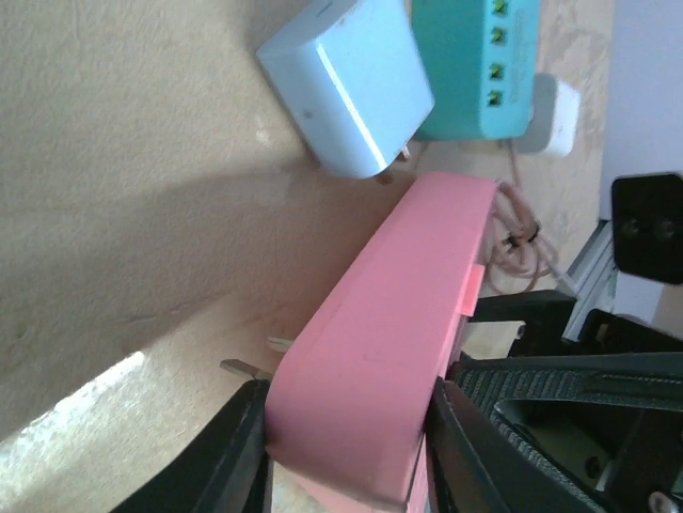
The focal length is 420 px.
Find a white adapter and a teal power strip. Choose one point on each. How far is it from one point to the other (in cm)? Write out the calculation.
White adapter: pixel (549, 136), depth ~ 22.1 cm
Teal power strip: pixel (477, 45), depth ~ 14.7 cm
Gap in the image plane ~ 6.3 cm
Depth gap = 22.1 - 14.7 = 7.4 cm
Straight-line distance = sqrt(gap in the image plane**2 + depth gap**2) = sqrt(6.3**2 + 7.4**2) = 9.7 cm
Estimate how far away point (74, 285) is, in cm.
9.2
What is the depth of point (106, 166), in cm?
9.3
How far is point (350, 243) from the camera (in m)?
0.159
